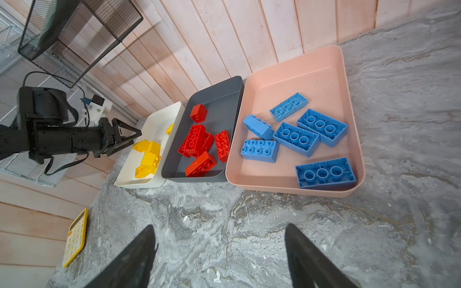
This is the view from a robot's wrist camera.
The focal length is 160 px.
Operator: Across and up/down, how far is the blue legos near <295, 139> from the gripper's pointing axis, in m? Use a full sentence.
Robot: Move the gripper 0.127 meters to the right and 0.028 meters down.
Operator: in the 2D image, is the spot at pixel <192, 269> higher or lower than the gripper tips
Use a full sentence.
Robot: The spot at pixel <192, 269> is lower in the 2D image.
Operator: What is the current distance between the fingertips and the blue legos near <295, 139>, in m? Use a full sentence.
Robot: Right now, the blue legos near <295, 139> is 0.214 meters from the gripper tips.
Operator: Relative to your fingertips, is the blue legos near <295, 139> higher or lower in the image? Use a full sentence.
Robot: The blue legos near <295, 139> is higher in the image.
